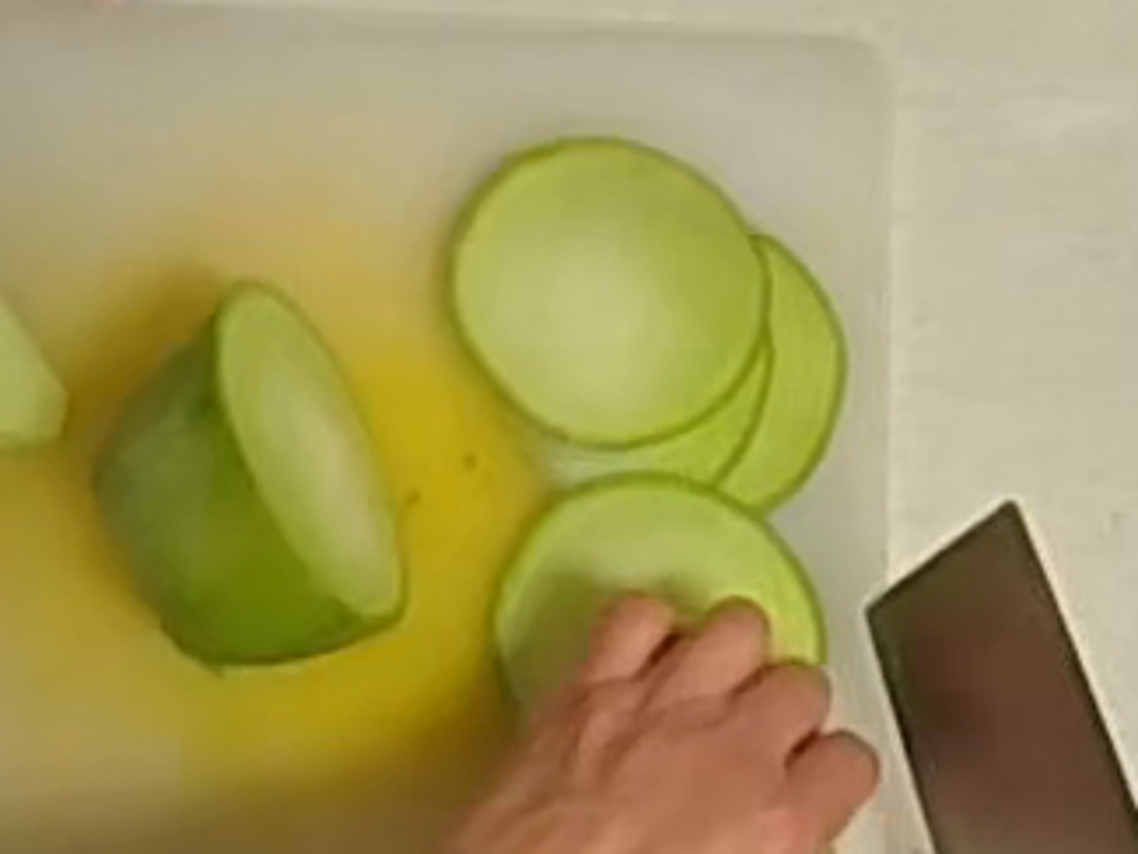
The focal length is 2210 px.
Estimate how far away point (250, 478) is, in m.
0.531
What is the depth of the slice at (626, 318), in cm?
61.2
